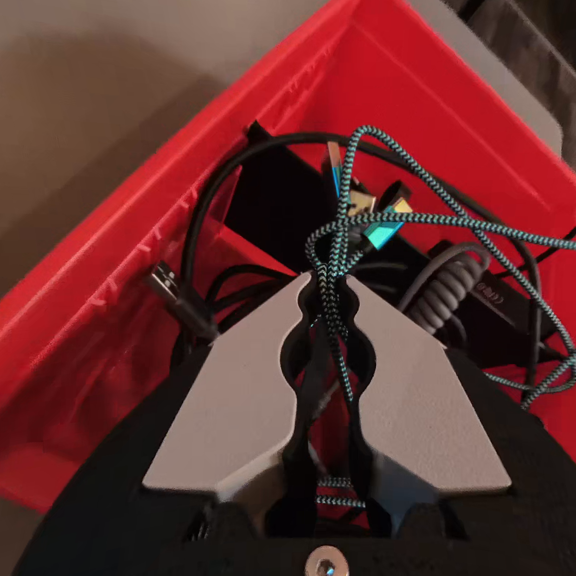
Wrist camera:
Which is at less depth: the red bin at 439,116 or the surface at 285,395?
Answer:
the surface at 285,395
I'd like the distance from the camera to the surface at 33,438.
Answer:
~12.9 cm
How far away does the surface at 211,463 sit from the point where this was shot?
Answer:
~6.9 cm
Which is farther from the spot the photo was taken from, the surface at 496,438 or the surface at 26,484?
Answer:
the surface at 26,484
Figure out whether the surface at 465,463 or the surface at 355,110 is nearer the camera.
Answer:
the surface at 465,463
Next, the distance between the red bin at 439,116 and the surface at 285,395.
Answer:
~25.0 cm
